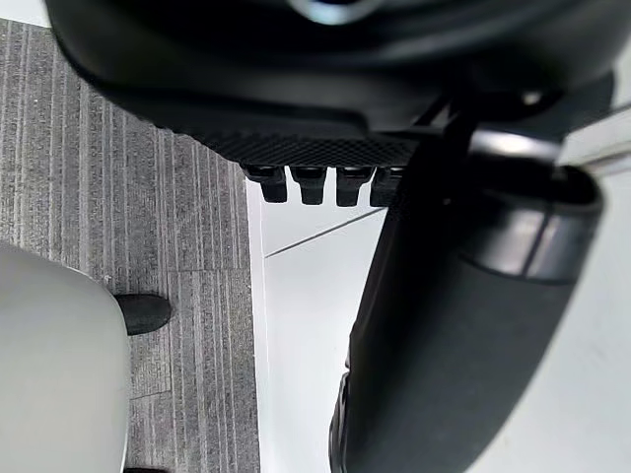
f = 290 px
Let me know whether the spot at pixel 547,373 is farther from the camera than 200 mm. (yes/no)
No

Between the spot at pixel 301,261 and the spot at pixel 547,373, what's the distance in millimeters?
299

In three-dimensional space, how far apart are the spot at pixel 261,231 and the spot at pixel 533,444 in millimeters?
486

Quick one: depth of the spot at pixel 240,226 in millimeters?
626

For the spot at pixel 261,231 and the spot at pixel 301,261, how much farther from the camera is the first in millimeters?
154

